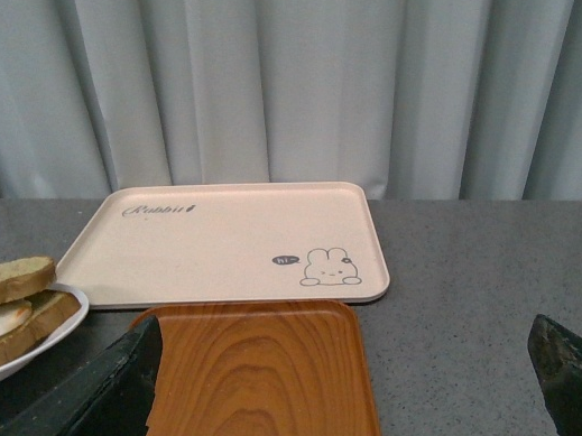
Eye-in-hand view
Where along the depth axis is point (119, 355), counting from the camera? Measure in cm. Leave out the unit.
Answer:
8.2
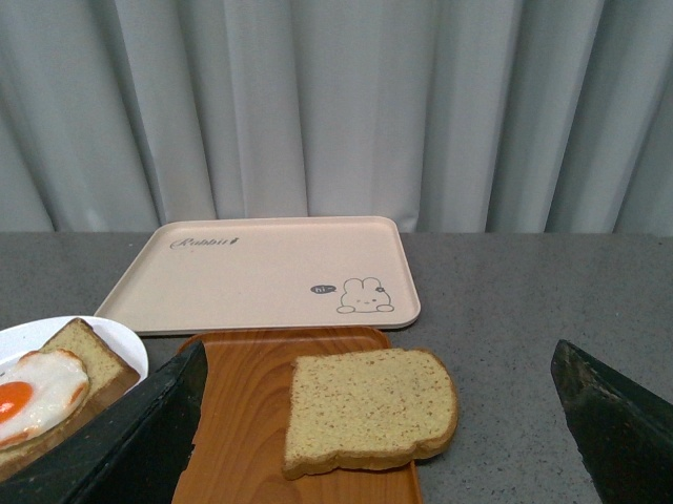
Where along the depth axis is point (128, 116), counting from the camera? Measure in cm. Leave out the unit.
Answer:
61.5
